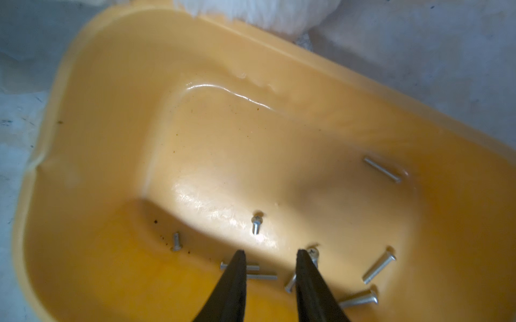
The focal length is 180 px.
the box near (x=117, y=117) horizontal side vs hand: Left.
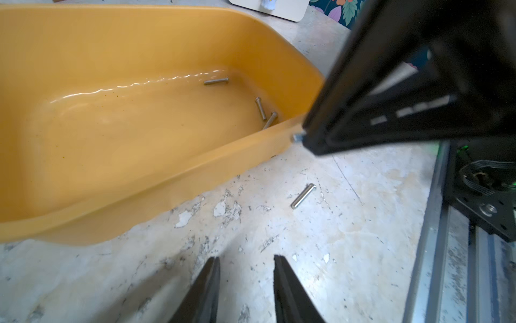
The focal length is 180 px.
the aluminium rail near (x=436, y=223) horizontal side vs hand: Right.
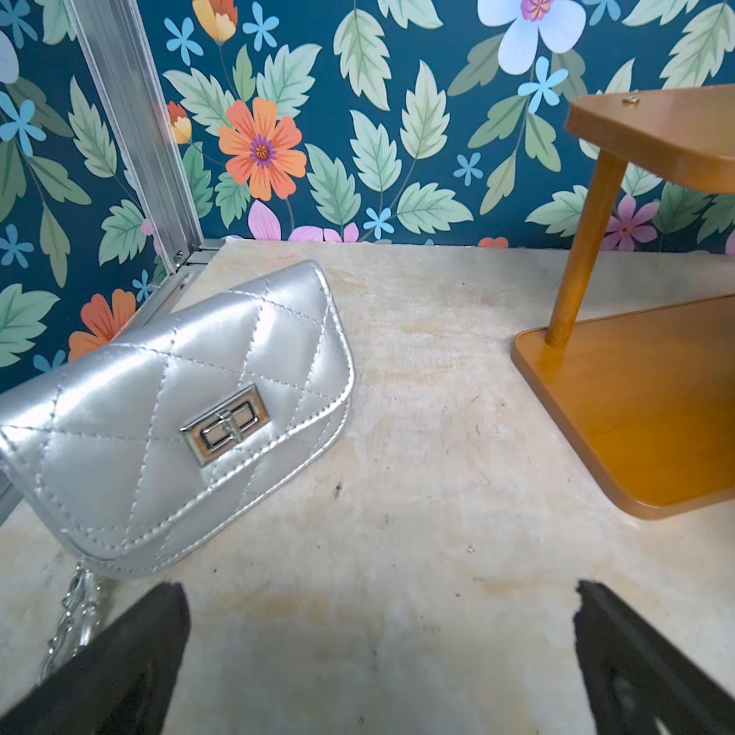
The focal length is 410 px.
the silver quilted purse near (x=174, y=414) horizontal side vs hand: Left.
